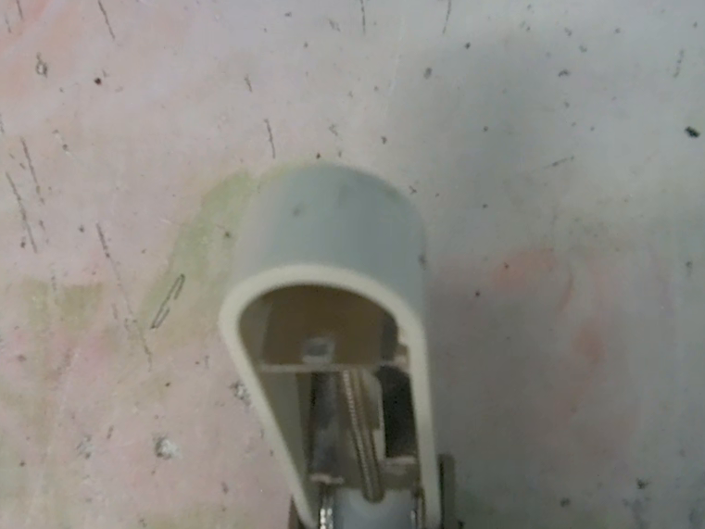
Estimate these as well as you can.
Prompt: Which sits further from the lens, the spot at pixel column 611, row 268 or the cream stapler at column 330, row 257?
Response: spot at pixel column 611, row 268

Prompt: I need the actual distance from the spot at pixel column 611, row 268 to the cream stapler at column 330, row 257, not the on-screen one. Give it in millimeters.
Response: 83

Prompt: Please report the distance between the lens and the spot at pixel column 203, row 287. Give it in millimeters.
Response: 136

